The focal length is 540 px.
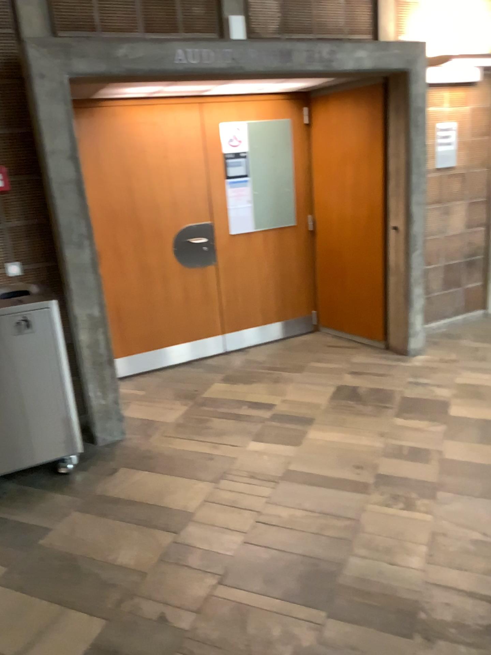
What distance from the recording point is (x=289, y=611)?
77.4 inches

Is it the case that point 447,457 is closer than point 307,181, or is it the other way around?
point 447,457

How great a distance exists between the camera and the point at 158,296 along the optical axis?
172 inches

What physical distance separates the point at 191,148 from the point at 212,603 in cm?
325

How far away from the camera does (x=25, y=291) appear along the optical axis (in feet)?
10.6

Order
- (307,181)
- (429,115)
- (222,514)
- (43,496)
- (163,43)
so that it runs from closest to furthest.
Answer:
(222,514), (43,496), (163,43), (429,115), (307,181)

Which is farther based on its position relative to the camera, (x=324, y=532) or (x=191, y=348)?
(x=191, y=348)

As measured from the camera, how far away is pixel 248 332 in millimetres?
4824

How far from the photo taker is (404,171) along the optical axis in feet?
12.9

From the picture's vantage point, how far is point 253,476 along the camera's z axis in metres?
2.84

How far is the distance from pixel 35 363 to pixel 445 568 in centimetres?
211

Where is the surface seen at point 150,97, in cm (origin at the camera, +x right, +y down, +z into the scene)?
(-68, -163, 393)

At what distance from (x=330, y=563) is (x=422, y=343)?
8.66 feet

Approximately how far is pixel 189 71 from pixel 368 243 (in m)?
1.97

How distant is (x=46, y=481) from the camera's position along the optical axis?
9.65 feet

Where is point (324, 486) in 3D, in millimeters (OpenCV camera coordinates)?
(402, 829, 2697)

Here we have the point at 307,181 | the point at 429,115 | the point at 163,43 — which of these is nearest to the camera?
the point at 163,43

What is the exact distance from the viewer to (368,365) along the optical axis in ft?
13.7

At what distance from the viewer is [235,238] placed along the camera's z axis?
14.9 ft

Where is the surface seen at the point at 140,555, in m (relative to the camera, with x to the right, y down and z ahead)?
(-0.44, 1.01, 2.31)

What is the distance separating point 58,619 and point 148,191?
2977 mm

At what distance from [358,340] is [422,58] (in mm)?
2203

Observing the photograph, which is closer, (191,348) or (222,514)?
(222,514)
